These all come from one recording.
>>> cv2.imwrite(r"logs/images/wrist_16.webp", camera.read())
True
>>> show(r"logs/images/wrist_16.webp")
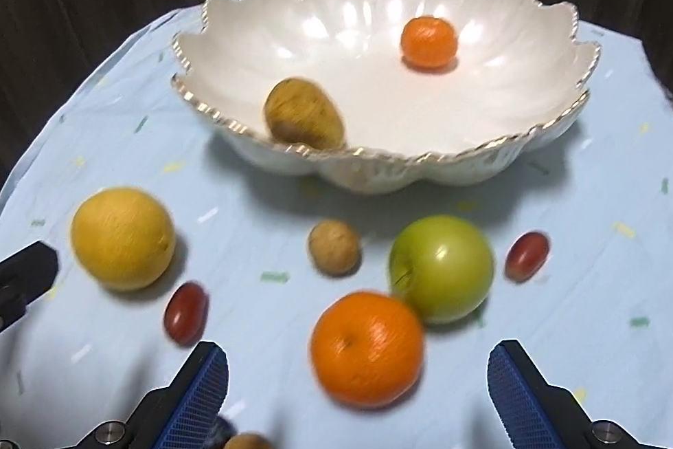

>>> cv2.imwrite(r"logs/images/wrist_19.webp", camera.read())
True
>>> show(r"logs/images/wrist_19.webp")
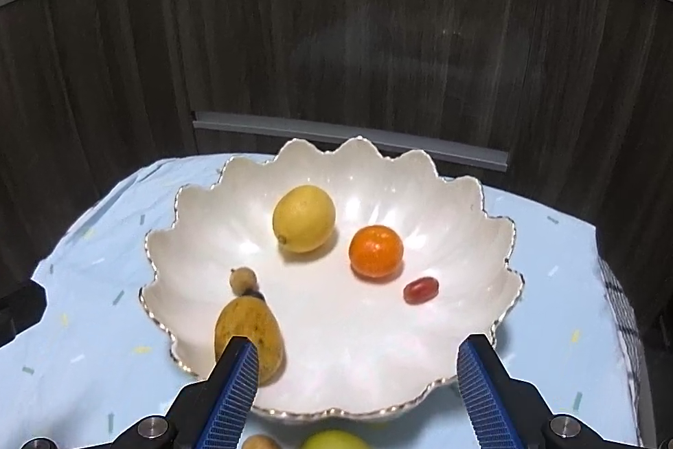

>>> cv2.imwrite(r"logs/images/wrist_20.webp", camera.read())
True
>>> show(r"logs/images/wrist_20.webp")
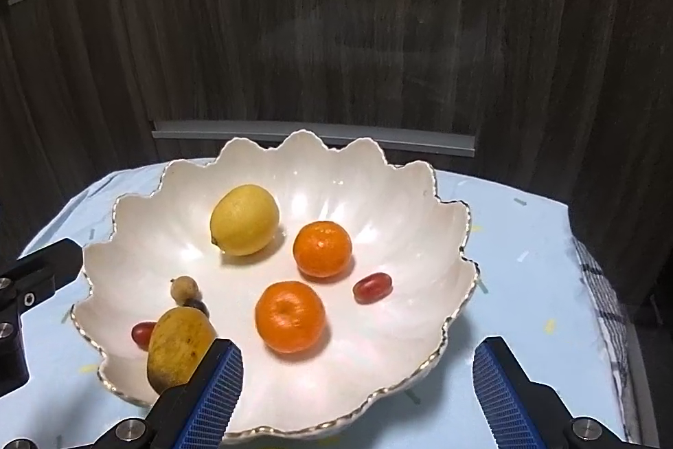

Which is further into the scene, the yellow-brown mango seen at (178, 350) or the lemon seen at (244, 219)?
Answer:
the lemon
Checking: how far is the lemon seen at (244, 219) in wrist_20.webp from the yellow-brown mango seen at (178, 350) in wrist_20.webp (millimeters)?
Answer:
122 mm
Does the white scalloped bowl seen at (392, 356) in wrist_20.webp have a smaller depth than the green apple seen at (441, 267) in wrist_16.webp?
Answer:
nope
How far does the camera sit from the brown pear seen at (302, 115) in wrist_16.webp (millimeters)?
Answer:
214 mm
